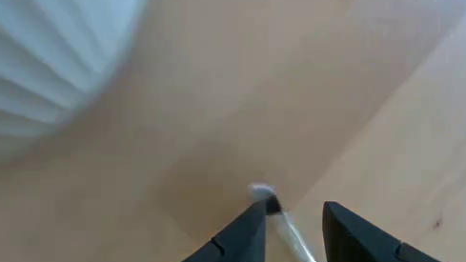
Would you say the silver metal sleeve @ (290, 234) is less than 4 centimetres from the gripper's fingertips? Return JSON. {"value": true}
